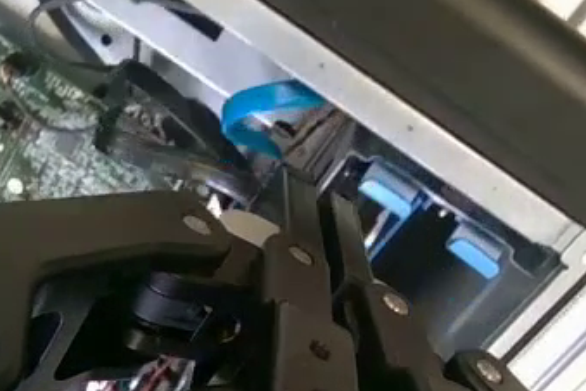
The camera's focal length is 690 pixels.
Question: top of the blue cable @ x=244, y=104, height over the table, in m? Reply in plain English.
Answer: Its top is 0.15 m up.

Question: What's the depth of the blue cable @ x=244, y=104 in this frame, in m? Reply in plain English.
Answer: 0.19 m or so.

